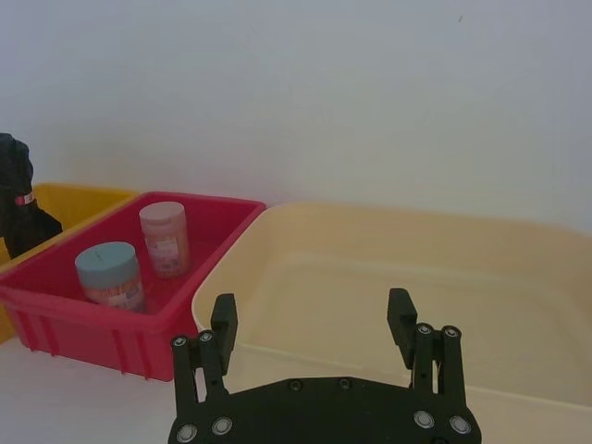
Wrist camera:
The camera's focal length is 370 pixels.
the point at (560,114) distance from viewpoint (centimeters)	35.3
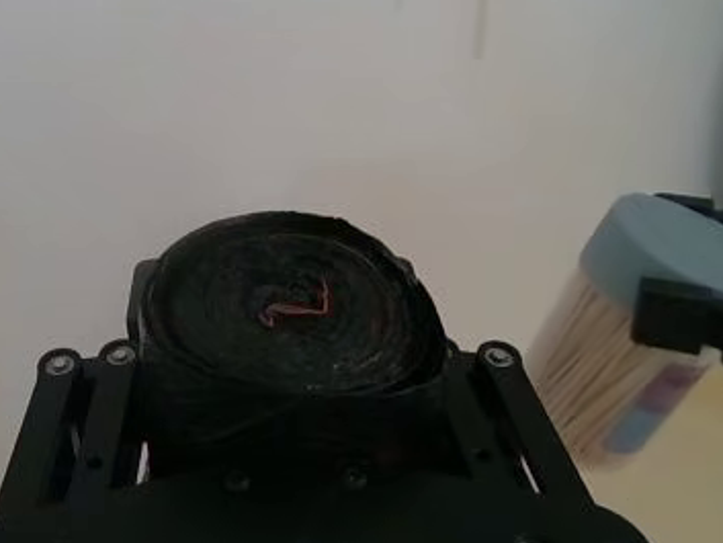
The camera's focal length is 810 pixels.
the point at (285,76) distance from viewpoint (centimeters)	41.5
